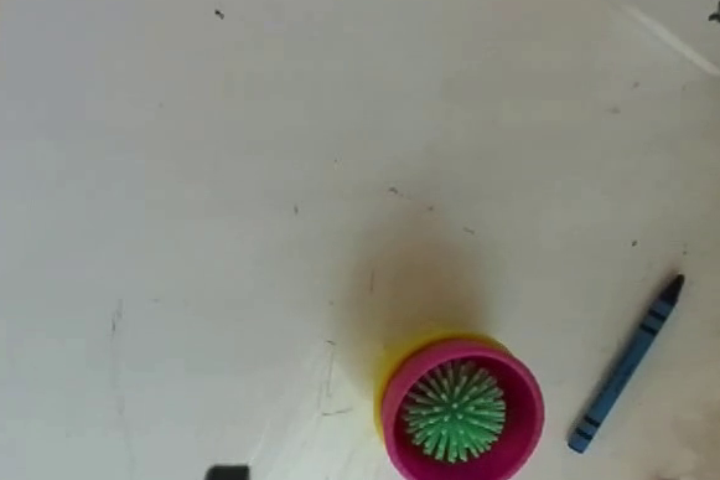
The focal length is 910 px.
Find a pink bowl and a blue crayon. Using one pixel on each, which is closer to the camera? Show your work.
Pink bowl: at (522, 421), depth ≈ 33.6 cm
Blue crayon: at (627, 364), depth ≈ 38.5 cm
Compare the depths: 33.6 < 38.5
Answer: pink bowl
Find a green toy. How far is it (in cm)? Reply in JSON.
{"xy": [455, 412], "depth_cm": 33.4}
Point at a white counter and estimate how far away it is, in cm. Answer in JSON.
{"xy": [125, 232], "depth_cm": 33.7}
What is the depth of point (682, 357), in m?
0.40
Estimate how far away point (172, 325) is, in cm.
35.3
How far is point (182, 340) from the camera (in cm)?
35.6
